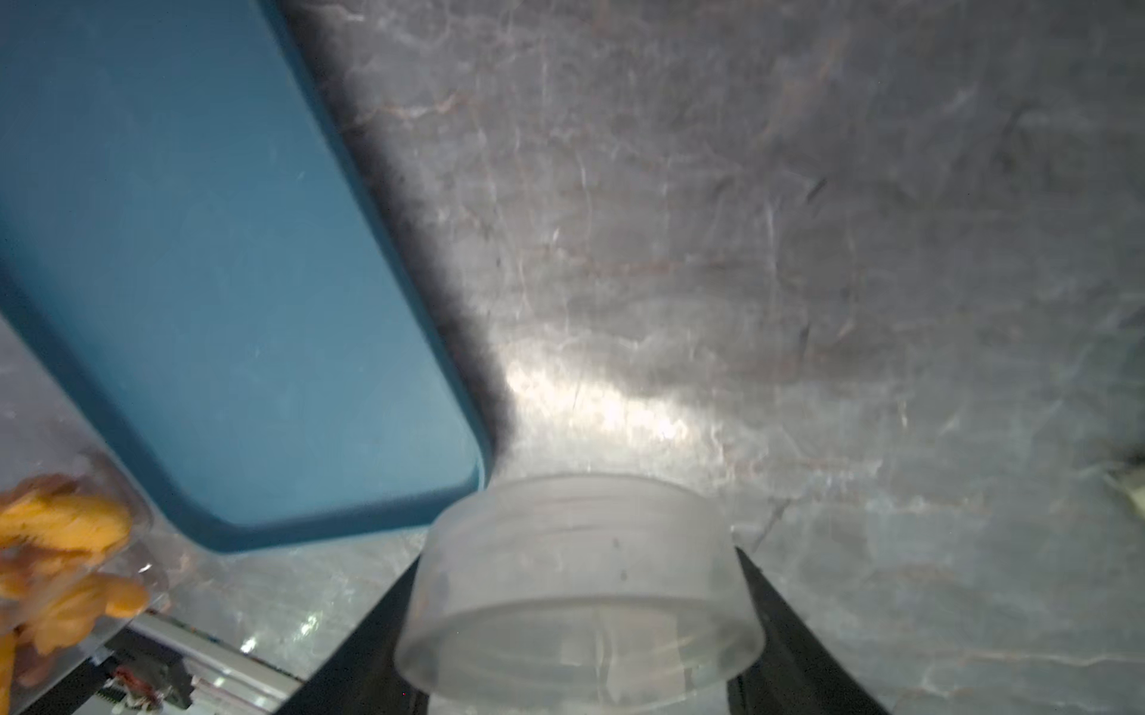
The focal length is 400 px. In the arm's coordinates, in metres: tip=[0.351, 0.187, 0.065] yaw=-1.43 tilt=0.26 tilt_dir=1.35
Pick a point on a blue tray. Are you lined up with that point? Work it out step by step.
Blue tray: at (209, 296)
Going straight down, the gripper lands at: (614, 440)
Offset right in the picture ≈ -0.173 m
Offset up in the picture ≈ 0.039 m
Picture right, in the arm's axes = (cos(yaw), sin(yaw)) = (cos(-1.43), sin(-1.43)) = (0.140, -0.990)
Picture up, in the arm's axes = (-sin(yaw), cos(yaw)) = (0.990, 0.140)
Move = offset right × picture right + offset up × picture up = -0.173 × (0.140, -0.990) + 0.039 × (0.990, 0.140) = (0.014, 0.177) m
Target = tip + move = (0.351, 0.187) + (0.014, 0.177) = (0.365, 0.364) m
Distance to move = √(0.014² + 0.177²) = 0.178 m
Lined up (within 0.02 m)? 0.178 ≥ 0.02, so no
